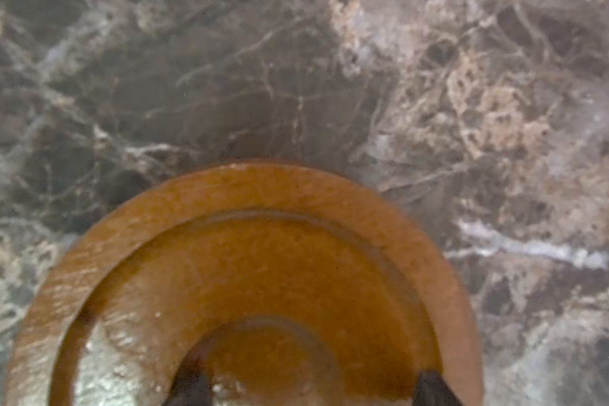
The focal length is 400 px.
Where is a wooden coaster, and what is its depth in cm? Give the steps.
Location: (259, 267)
Edges: (15, 342), (478, 342)
Size in the image = 478 − 15 = 463 px
Actual size ≈ 10.1 cm
Depth = focal length × actual size / size in the image = 400 × 10.1 / 463 = 8.7 cm
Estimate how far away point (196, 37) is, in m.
0.094
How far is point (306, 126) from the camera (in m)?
0.099
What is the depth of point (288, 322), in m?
0.092
